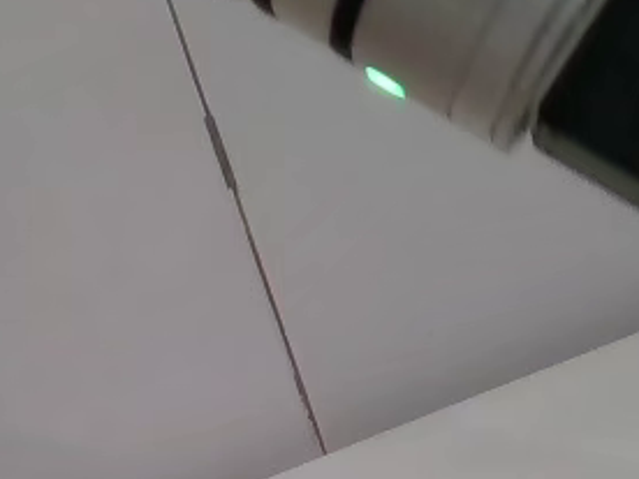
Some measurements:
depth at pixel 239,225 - 801 millimetres.
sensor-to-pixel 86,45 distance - 768 millimetres.
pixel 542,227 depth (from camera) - 827 millimetres.
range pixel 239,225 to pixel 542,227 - 179 millimetres.
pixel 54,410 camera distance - 797 millimetres.
